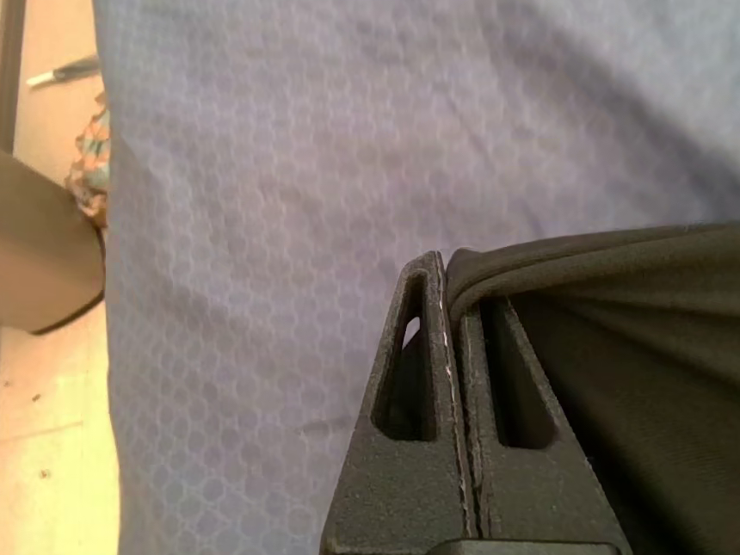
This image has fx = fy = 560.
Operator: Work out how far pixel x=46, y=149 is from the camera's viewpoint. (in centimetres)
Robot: 111 centimetres
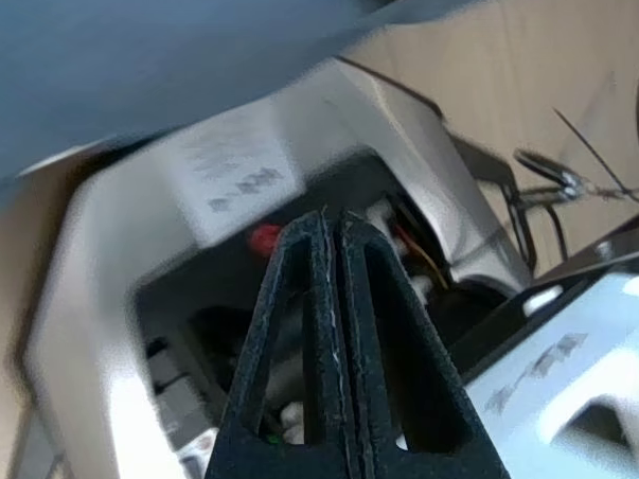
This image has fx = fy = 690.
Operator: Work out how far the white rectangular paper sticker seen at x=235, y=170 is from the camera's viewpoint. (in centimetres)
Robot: 60 centimetres
